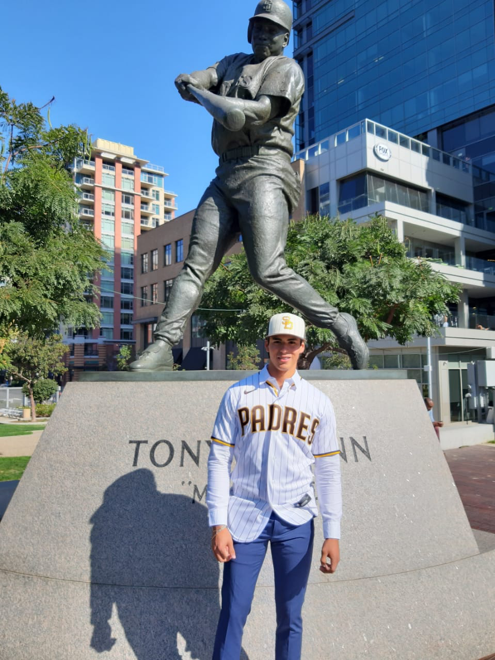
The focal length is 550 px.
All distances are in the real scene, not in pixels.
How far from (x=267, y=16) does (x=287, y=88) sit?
2.12 ft

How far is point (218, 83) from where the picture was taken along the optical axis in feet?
14.7

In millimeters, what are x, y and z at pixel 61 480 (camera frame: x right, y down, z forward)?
(-1148, 933, 3387)

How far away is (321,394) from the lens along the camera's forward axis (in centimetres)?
253

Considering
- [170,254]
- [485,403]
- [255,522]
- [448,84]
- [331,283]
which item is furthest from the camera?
[170,254]

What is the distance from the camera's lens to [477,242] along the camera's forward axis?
1312 inches

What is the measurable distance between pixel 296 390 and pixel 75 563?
1725 millimetres

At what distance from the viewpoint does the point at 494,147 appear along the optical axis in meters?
35.5

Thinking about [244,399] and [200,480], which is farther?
[200,480]

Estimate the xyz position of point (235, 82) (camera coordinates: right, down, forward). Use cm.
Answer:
(-9, -194, 430)

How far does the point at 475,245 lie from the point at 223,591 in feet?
117

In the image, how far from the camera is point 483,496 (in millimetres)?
9180

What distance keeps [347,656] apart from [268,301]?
573 inches

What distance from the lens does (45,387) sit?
32.2 metres

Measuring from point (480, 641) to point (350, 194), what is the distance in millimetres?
27651

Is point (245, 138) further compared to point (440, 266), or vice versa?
point (440, 266)

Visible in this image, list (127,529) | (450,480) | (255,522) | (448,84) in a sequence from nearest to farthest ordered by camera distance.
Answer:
1. (255,522)
2. (127,529)
3. (450,480)
4. (448,84)

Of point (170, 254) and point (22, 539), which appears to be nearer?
point (22, 539)

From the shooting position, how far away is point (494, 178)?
34719 millimetres

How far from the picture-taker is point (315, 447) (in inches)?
96.9

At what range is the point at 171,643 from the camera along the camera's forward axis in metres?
2.85

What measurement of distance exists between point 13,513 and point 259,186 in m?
2.86

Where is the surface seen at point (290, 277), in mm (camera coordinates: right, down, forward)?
(344, -416, 4352)
